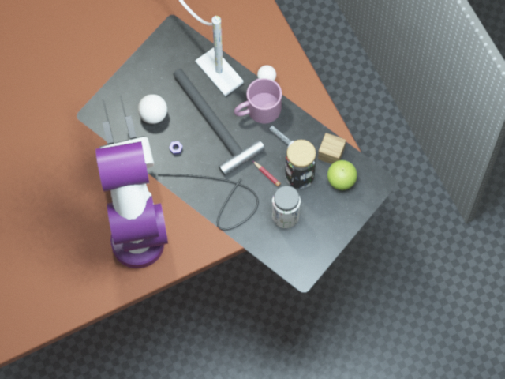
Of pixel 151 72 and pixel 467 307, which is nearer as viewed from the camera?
pixel 151 72

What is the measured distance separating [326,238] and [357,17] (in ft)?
3.259

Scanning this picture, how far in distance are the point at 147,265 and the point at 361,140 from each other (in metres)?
1.011

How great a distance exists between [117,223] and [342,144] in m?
0.566

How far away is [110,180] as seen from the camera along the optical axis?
126.18 inches

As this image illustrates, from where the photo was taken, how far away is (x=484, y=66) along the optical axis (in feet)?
11.427

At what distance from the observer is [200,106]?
3567 millimetres

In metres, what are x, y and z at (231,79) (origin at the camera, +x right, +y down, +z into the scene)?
(-0.049, -0.256, 3.600)

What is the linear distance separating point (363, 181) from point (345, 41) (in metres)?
0.924

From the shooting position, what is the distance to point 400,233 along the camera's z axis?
4149mm

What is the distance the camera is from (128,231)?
3288 millimetres

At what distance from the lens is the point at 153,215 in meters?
3.286

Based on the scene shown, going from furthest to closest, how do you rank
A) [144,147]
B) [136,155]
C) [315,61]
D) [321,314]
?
[315,61]
[321,314]
[144,147]
[136,155]

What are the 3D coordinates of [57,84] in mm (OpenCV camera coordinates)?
(-453, -244, 3614)

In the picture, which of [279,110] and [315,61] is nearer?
[279,110]

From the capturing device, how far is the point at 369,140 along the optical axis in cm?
424.7

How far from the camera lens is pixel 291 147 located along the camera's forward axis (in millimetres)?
3405

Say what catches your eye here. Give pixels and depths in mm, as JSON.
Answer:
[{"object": "jar", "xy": [286, 207], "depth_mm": 3372}]
